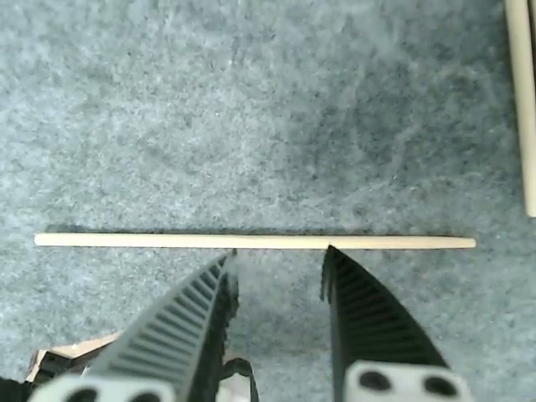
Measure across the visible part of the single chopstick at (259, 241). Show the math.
True size ≈ 20.0 cm
Edge pixels: (34, 239), (476, 243)
Size in the image = √((476 - 34)² + (243 - 239)²) = 442 px
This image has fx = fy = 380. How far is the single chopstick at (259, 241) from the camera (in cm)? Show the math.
Distance = focal length · true size / size in the image = 380 · 20.0 / 442 = 17.2 cm
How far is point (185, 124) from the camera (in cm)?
14.6
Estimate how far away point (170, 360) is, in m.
0.082
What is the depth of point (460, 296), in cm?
19.0
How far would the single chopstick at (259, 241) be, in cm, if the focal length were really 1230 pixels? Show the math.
Distance = focal length · true size / size in the image = 1230 · 20.0 / 442 = 55.7 cm
